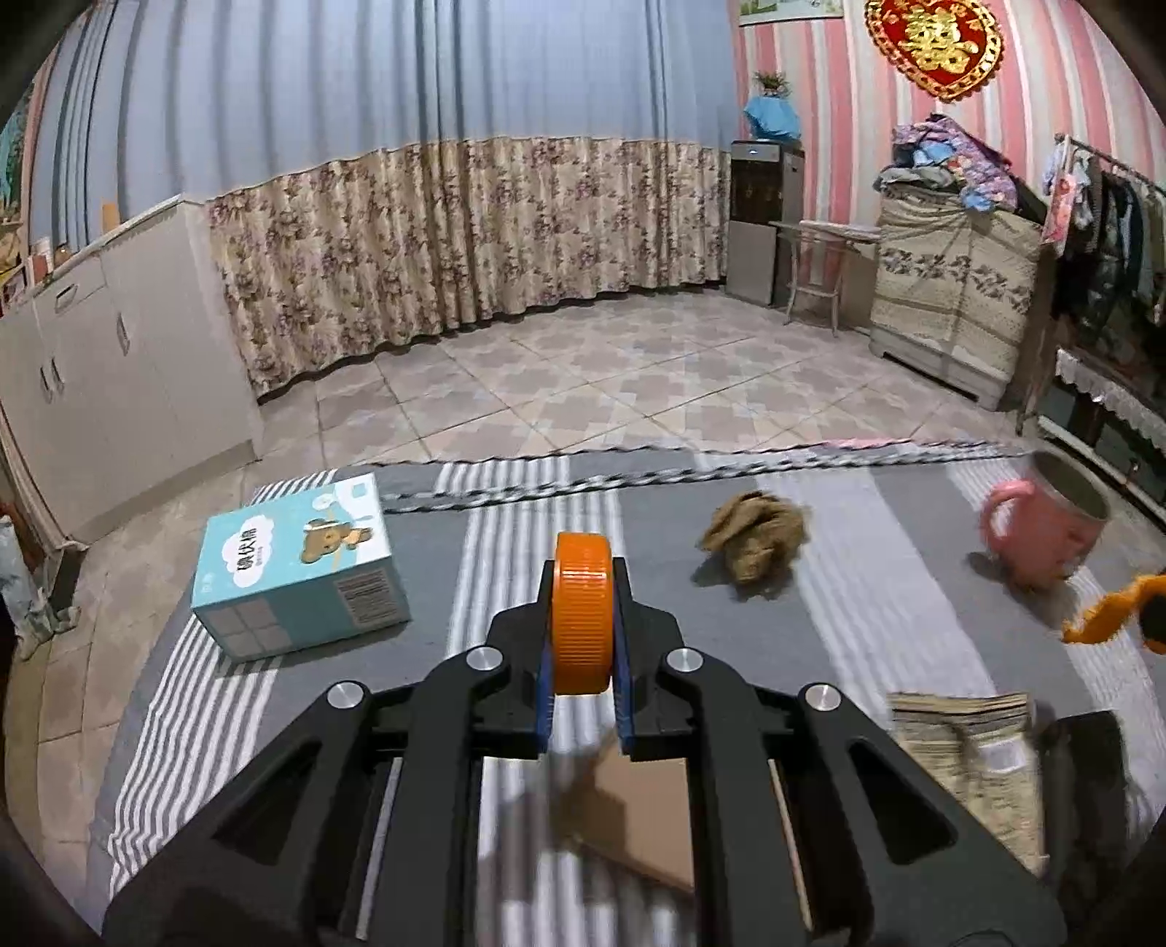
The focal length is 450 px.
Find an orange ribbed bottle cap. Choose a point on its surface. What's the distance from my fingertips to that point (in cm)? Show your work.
Where the fingertips would meet: at (581, 580), depth ≈ 13.1 cm
Orange ribbed bottle cap: at (584, 586), depth ≈ 9.1 cm
Ahead = object depth − fingertip depth = 9.1 − 13.1 = -4.0 cm
Right of the fingertips ≈ 0.1 cm
Down from the fingertips ≈ -0.9 cm
Distance = √(ahead² + right² + down²) = √((-4.0)² + 0.1² + (-0.9)²) = 4.1 cm
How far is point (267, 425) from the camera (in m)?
1.43
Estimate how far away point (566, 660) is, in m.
0.09
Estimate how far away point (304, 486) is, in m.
0.28
